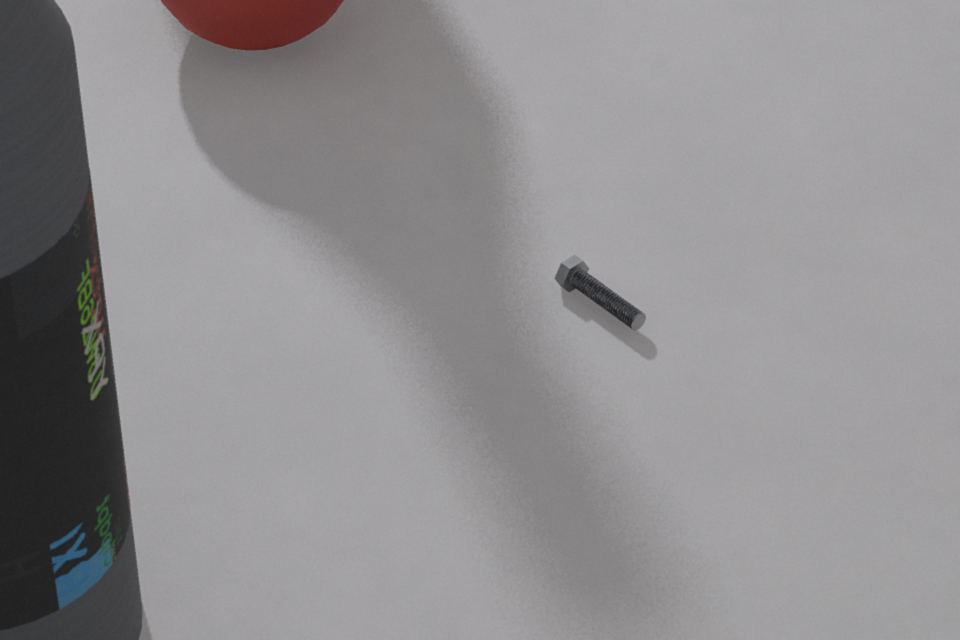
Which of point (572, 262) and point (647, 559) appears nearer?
point (647, 559)

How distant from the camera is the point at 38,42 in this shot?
1.992 ft

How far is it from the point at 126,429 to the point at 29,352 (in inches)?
6.33

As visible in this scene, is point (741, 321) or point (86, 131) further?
point (86, 131)

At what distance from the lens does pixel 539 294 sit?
2.759 ft

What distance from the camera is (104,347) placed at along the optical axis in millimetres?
673

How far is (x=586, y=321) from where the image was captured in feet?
2.73

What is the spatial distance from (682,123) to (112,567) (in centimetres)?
27.5

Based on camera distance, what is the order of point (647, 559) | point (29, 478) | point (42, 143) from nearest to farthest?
1. point (42, 143)
2. point (29, 478)
3. point (647, 559)

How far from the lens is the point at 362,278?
0.85 meters

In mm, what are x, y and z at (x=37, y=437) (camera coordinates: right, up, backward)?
(-102, -27, -658)

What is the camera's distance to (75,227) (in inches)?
25.08

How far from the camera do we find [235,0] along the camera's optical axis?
2.917ft

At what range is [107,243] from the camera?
858 millimetres

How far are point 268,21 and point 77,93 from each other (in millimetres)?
273

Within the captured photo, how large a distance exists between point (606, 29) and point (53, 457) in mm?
330

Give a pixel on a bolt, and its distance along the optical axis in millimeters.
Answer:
[597, 292], 831 millimeters

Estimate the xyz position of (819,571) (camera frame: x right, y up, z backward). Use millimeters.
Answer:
(91, -67, -761)
